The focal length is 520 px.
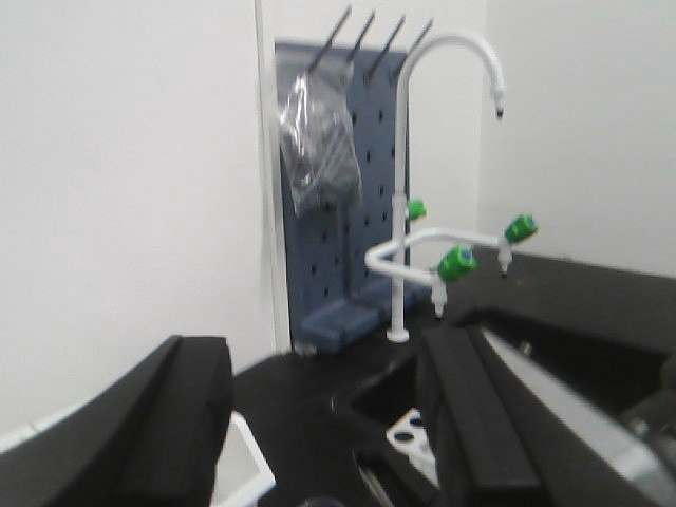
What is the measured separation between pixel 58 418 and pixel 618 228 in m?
1.290

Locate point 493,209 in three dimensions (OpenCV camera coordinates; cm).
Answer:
(49.4, -6.6, 153.2)

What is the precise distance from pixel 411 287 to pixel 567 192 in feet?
1.871

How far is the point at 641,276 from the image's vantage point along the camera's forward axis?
129.9cm

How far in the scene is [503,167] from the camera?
1.485 meters

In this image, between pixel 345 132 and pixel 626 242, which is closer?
pixel 345 132

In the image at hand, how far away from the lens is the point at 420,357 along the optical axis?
0.376 ft

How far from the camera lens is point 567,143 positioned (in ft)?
4.453

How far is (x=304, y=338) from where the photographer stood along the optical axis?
0.961m

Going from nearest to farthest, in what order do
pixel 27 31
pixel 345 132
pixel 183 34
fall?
pixel 27 31
pixel 183 34
pixel 345 132

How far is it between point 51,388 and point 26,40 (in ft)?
1.404

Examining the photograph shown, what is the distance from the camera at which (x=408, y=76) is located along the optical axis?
895 millimetres

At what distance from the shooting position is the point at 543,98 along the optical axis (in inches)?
53.90

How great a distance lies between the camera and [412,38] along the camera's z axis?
1.182 metres

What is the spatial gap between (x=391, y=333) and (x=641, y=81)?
2.757 feet

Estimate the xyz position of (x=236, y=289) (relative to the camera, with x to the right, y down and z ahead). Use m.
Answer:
(-0.155, 0.100, 0.886)

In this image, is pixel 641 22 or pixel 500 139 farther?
pixel 500 139

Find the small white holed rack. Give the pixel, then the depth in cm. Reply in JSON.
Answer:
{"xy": [411, 435], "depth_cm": 57.9}
